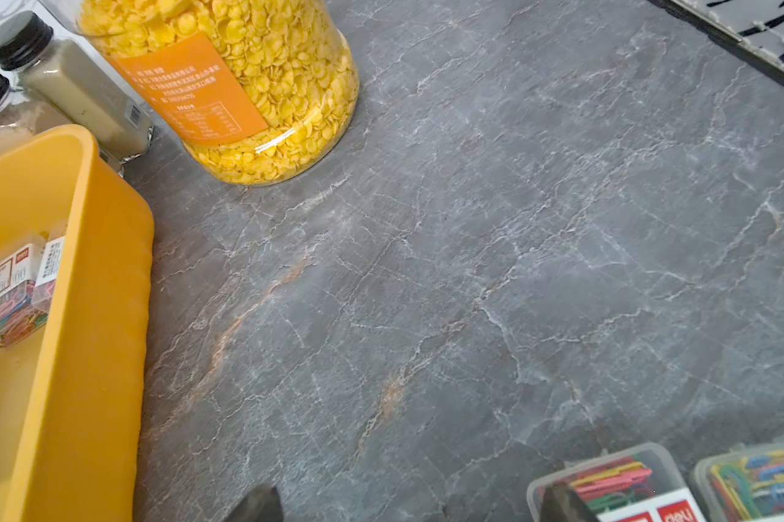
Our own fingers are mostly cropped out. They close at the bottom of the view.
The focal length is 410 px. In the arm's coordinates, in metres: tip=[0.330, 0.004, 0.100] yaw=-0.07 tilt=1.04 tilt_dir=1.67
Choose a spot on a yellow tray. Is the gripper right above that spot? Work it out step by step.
Yellow tray: at (35, 406)
Spot straight below the gripper: (469, 521)
Error right in the image ≈ -0.169 m
Error up in the image ≈ 0.036 m
Image right, in the arm's axes = (cos(yaw), sin(yaw)) = (cos(-0.07), sin(-0.07)) = (0.998, -0.070)
Image up, in the arm's axes = (-sin(yaw), cos(yaw)) = (0.070, 0.998)
Move = error right · image right + error up · image up = -0.169 · (0.998, -0.070) + 0.036 · (0.070, 0.998) = (-0.166, 0.048) m
Goal = tip + move = (0.330, 0.004) + (-0.166, 0.048) = (0.164, 0.052) m
Length of the move = √((-0.166)² + 0.048²) = 0.173 m
Lined up (within 0.02 m)? 0.173 ≥ 0.02, so no
